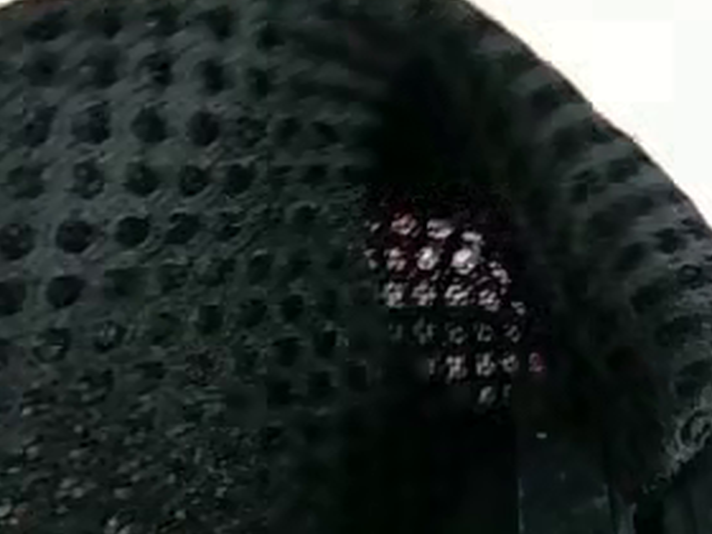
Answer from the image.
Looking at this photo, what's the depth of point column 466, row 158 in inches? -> 3
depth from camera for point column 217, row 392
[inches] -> 4
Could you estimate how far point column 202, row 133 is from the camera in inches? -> 3
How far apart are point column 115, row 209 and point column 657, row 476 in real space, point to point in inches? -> 2
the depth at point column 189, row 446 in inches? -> 3
